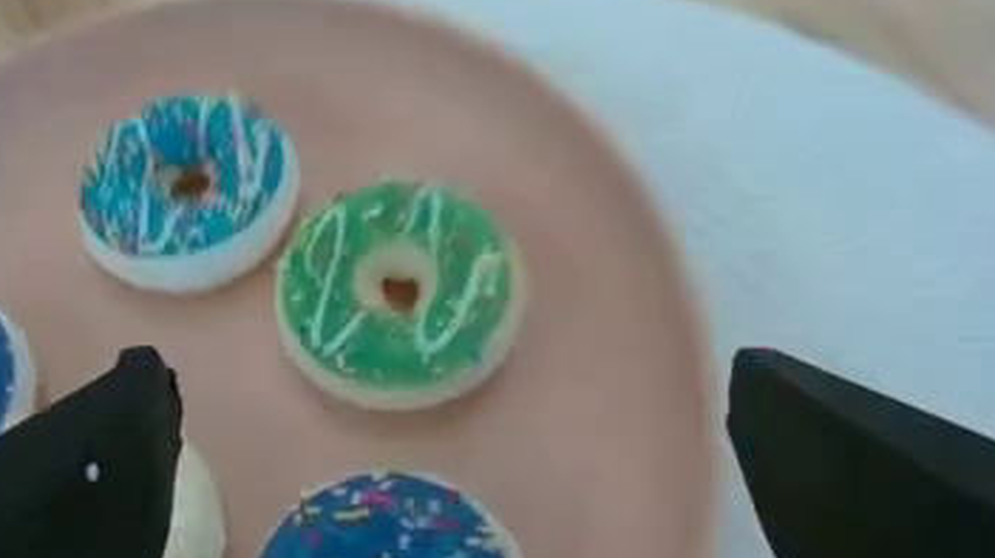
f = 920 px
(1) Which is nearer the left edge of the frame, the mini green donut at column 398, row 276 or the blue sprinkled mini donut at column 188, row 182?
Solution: the blue sprinkled mini donut
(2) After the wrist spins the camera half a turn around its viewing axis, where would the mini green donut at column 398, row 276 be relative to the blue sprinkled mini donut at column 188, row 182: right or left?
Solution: left
